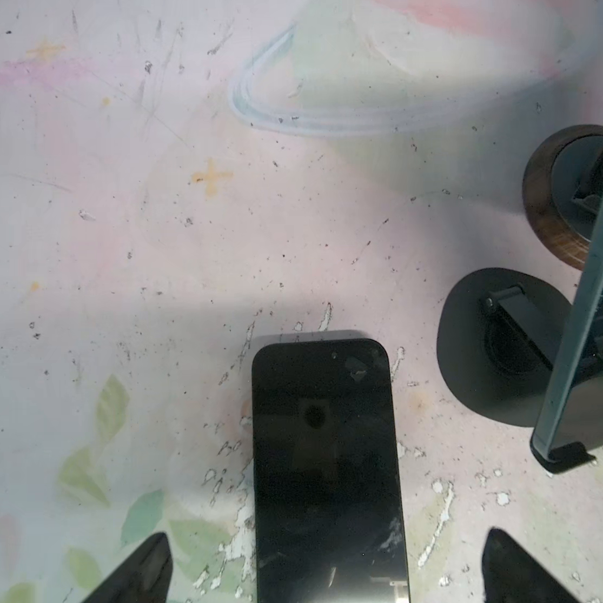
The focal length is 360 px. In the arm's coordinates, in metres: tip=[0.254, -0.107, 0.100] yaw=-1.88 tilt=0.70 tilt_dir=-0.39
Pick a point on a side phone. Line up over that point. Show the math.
Side phone: pixel (325, 476)
Spot straight below the gripper: (307, 492)
Gap right in the image ≈ 0.008 m
Gap up in the image ≈ 0.007 m
Image right, in the arm's axes = (cos(yaw), sin(yaw)) = (cos(-1.88), sin(-1.88)) = (-0.304, -0.953)
Image up, in the arm's axes = (-sin(yaw), cos(yaw)) = (0.953, -0.304)
Move = gap right × image right + gap up × image up = 0.008 × (-0.304, -0.953) + 0.007 × (0.953, -0.304) = (0.004, -0.010) m
Goal = tip + move = (0.254, -0.107) + (0.004, -0.010) = (0.258, -0.117) m
Distance to move = √(0.004² + (-0.010)²) = 0.011 m
Lined up before the move (within 0.02 m)? 0.011 < 0.02, so yes
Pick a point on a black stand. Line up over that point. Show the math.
Black stand: pixel (465, 341)
Spot straight below the gripper: (307, 492)
Gap right in the image ≈ 0.088 m
Gap up in the image ≈ 0.072 m
Image right, in the arm's axes = (cos(yaw), sin(yaw)) = (cos(-1.88), sin(-1.88)) = (-0.304, -0.953)
Image up, in the arm's axes = (-sin(yaw), cos(yaw)) = (0.953, -0.304)
Move = gap right × image right + gap up × image up = 0.088 × (-0.304, -0.953) + 0.072 × (0.953, -0.304) = (0.042, -0.106) m
Goal = tip + move = (0.254, -0.107) + (0.042, -0.106) = (0.296, -0.213) m
Distance to move = √(0.042² + (-0.106)²) = 0.114 m
Lined up before the move (within 0.02 m)? 0.114 ≥ 0.02, so no
